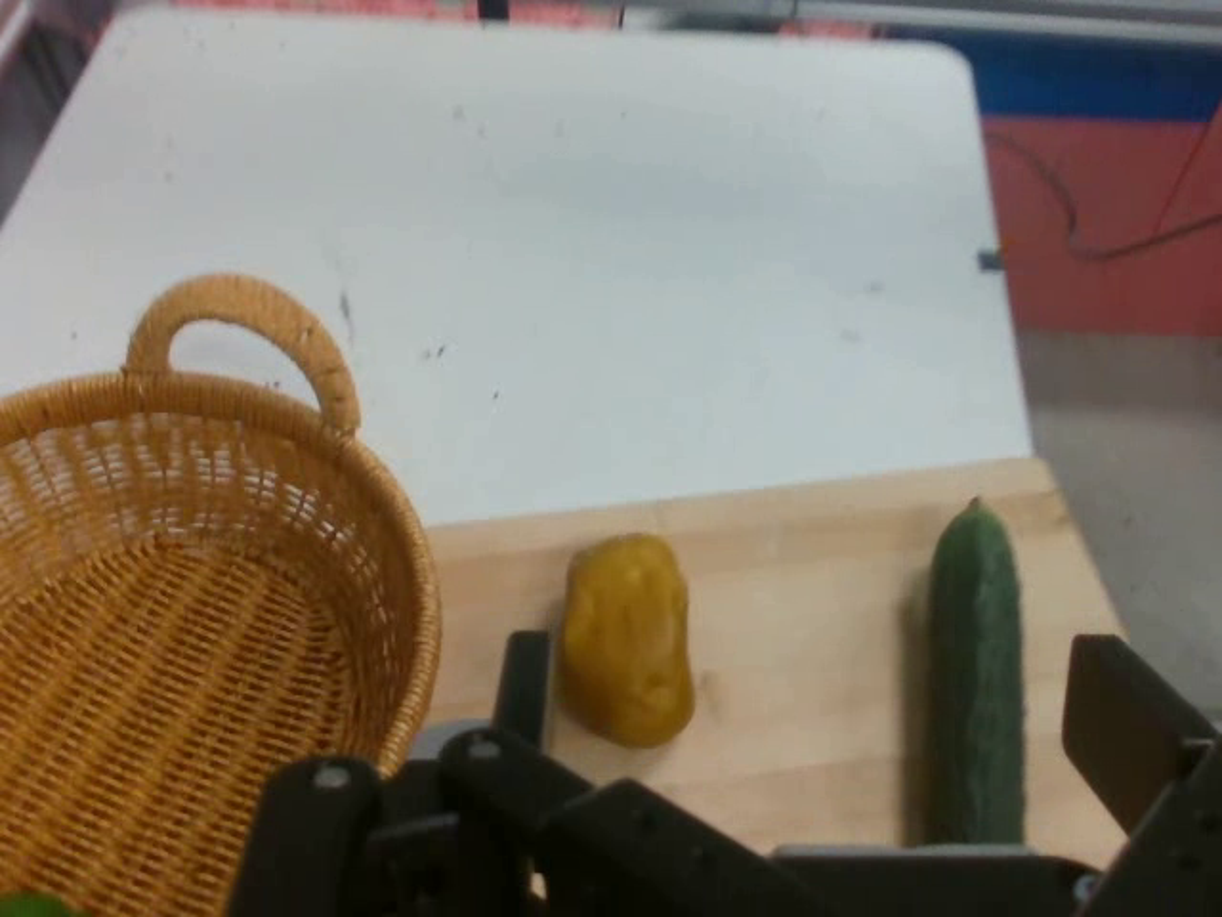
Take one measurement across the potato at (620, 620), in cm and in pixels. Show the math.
Actual size ≈ 8.8 cm
Opposite edges: (616, 536), (628, 748)
Size in the image = √((628 − 616)² + (748 − 536)²) = 212 px
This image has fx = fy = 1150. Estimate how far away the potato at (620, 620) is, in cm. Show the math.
Distance = focal length × actual size ÷ size in the image = 1150 × 8.8 ÷ 212 = 47.7 cm
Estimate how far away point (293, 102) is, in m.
0.75
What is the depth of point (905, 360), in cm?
62.5
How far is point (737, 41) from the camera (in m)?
0.80
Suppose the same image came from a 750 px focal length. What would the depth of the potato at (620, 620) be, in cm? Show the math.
Distance = focal length × actual size ÷ size in the image = 750 × 8.8 ÷ 212 = 31.1 cm
